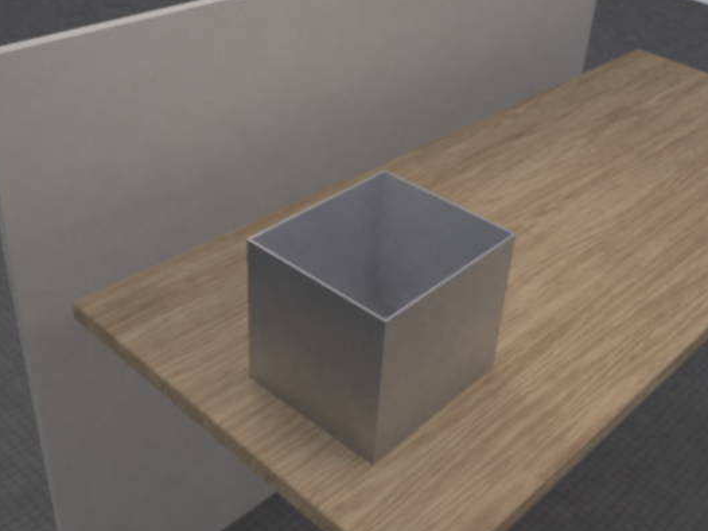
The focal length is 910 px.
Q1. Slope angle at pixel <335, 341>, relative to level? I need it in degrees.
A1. 90

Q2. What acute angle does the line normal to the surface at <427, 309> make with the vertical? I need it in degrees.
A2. 90

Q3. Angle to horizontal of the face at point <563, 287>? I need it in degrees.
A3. 0

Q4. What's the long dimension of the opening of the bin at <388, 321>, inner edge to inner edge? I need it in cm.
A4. 22.7

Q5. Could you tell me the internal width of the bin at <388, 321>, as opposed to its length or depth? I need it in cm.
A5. 19.8

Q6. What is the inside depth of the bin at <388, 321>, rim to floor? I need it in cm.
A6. 20.1

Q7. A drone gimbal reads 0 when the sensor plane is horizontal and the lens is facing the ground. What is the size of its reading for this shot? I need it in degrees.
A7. 55

